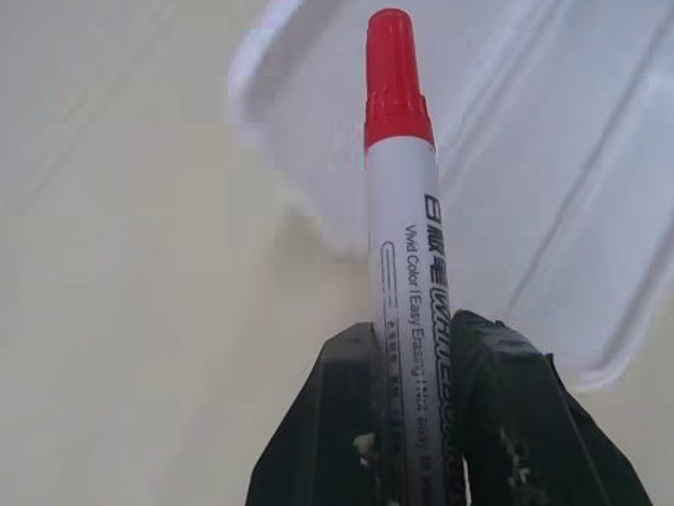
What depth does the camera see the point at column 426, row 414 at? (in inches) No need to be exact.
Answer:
3 inches
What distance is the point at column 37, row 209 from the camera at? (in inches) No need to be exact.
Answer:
12 inches
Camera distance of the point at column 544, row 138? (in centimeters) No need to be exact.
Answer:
23 centimeters
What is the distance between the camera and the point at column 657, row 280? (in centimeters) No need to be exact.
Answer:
20 centimeters
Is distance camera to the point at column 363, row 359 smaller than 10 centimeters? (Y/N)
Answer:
Y
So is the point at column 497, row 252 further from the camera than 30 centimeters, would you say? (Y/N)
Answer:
N
